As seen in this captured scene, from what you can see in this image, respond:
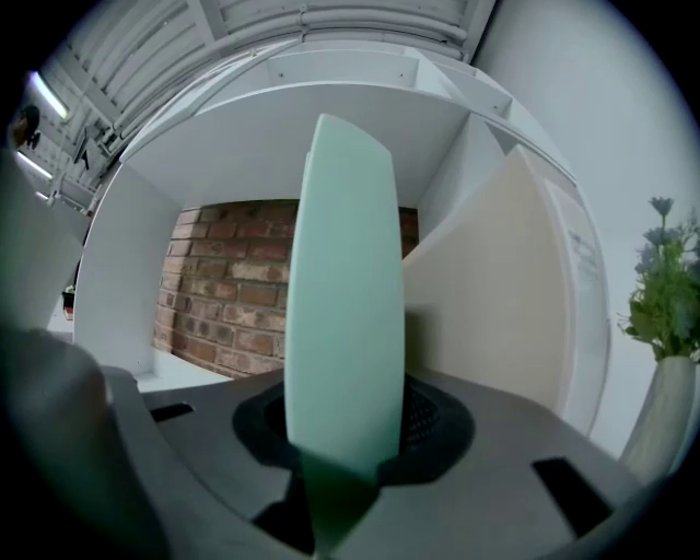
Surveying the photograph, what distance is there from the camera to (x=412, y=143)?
20.0cm

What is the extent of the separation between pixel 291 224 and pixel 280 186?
0.11 m

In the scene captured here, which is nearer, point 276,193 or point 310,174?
point 310,174

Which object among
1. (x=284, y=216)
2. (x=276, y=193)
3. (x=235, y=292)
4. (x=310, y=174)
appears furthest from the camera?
(x=284, y=216)

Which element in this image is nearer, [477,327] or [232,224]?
[477,327]

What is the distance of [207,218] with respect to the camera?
41.7cm

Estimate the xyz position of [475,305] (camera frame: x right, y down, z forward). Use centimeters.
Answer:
(5.3, 1.1, 6.3)

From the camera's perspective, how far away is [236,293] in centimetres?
37.6

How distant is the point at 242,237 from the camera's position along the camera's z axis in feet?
1.33

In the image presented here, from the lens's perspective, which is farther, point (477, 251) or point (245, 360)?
point (245, 360)

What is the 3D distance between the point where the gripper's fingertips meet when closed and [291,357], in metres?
0.07

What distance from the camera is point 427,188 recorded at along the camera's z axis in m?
0.28

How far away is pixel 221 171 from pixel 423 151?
0.39m

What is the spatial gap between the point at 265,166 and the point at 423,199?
12.56 inches

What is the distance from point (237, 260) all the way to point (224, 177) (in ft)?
0.69

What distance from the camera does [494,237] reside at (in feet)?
0.17

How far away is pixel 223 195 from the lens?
0.33 m

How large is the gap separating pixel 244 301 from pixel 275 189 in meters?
0.28

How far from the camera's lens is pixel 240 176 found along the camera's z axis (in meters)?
0.27

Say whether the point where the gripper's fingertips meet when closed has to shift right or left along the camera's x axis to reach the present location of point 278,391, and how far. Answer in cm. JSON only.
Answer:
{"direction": "left", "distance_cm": 2.4}

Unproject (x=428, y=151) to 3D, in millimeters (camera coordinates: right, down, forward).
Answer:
(116, -204, 208)

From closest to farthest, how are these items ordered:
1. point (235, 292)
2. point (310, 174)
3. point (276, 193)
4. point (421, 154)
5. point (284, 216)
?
1. point (310, 174)
2. point (421, 154)
3. point (276, 193)
4. point (235, 292)
5. point (284, 216)

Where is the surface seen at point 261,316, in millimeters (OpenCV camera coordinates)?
(-223, 85, 366)

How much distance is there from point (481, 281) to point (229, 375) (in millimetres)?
524

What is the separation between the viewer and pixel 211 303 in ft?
1.21

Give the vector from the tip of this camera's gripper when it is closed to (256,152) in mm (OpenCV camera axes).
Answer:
(-164, -279, 115)

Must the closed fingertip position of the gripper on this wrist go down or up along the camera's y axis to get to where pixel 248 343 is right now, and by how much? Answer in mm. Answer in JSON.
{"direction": "down", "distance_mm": 100}
